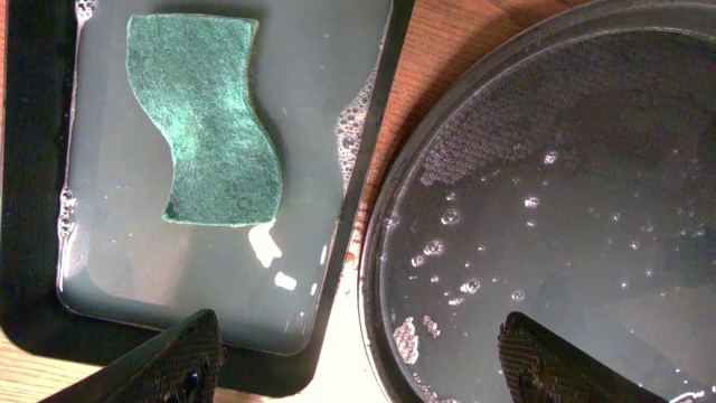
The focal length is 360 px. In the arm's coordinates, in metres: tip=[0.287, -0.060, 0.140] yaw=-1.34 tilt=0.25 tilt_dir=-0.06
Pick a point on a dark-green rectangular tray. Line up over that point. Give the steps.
Dark-green rectangular tray: at (33, 279)
Where the gripper would land: (344, 206)
Gap right in the image ≈ -0.191 m
Gap up in the image ≈ -0.043 m
Image right, in the arm's axes = (cos(yaw), sin(yaw)) = (cos(-1.34), sin(-1.34)) = (0.229, -0.973)
Image up, in the arm's axes = (-sin(yaw), cos(yaw)) = (0.973, 0.229)
Move = gap right × image right + gap up × image up = -0.191 × (0.229, -0.973) + (-0.043) × (0.973, 0.229) = (-0.086, 0.176) m
Goal = tip + move = (0.287, -0.060) + (-0.086, 0.176) = (0.201, 0.116) m
Length of the move = √((-0.086)² + 0.176²) = 0.196 m
Lined up before the move (within 0.02 m)? 0.196 ≥ 0.02, so no
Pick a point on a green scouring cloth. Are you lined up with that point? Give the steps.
Green scouring cloth: at (207, 118)
Where the gripper would land: (344, 206)
Gap right in the image ≈ -0.076 m
Gap up in the image ≈ 0.054 m
Image right, in the arm's axes = (cos(yaw), sin(yaw)) = (cos(-1.34), sin(-1.34)) = (0.229, -0.973)
Image up, in the arm's axes = (-sin(yaw), cos(yaw)) = (0.973, 0.229)
Move = gap right × image right + gap up × image up = -0.076 × (0.229, -0.973) + 0.054 × (0.973, 0.229) = (0.035, 0.086) m
Goal = tip + move = (0.287, -0.060) + (0.035, 0.086) = (0.322, 0.026) m
Length of the move = √(0.035² + 0.086²) = 0.093 m
Lined up (within 0.02 m)? 0.093 ≥ 0.02, so no
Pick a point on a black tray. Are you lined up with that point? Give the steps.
Black tray: at (201, 280)
Where the gripper would land: (344, 206)
Gap right in the image ≈ -0.097 m
Gap up in the image ≈ -0.053 m
Image right, in the arm's axes = (cos(yaw), sin(yaw)) = (cos(-1.34), sin(-1.34)) = (0.229, -0.973)
Image up, in the arm's axes = (-sin(yaw), cos(yaw)) = (0.973, 0.229)
Move = gap right × image right + gap up × image up = -0.097 × (0.229, -0.973) + (-0.053) × (0.973, 0.229) = (-0.074, 0.082) m
Goal = tip + move = (0.287, -0.060) + (-0.074, 0.082) = (0.213, 0.022) m
Length of the move = √((-0.074)² + 0.082²) = 0.110 m
Lined up (within 0.02 m)? 0.110 ≥ 0.02, so no
